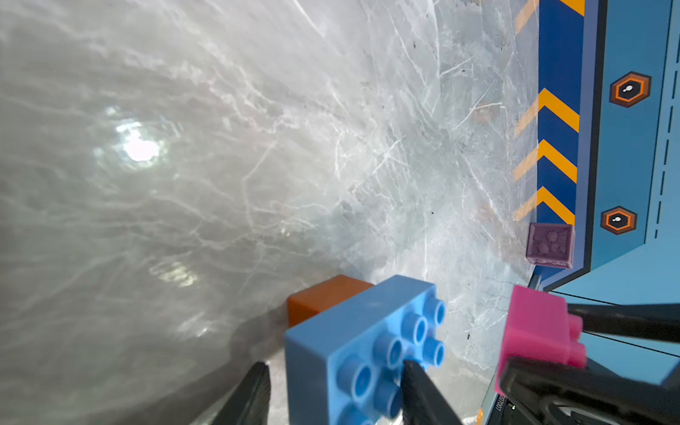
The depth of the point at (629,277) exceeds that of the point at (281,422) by 395 millimetres.
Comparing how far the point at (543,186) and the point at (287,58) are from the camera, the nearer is the point at (287,58).
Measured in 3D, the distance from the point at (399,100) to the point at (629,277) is 614 millimetres.
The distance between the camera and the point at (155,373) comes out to 77 millimetres.
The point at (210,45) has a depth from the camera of 84 millimetres.
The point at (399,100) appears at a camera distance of 161 millimetres.
